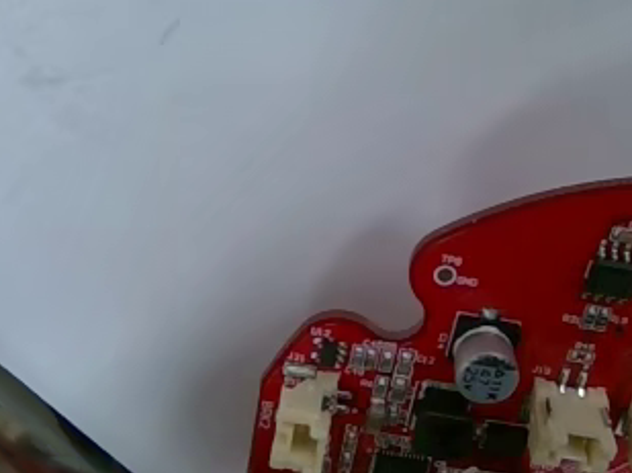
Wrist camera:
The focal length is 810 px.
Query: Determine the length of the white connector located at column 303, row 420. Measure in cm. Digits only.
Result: 1.1
